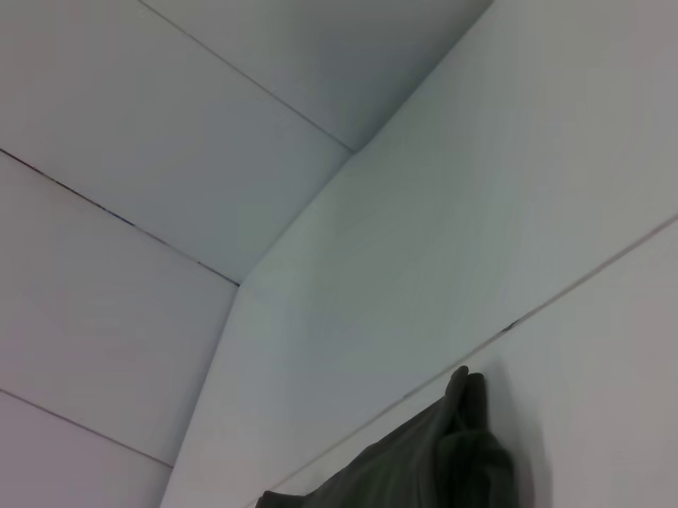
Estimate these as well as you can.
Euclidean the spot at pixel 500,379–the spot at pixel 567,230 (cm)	12
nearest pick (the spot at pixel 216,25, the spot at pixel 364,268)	spot at pixel 364,268
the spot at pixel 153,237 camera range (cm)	123
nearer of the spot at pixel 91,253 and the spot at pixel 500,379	spot at pixel 500,379
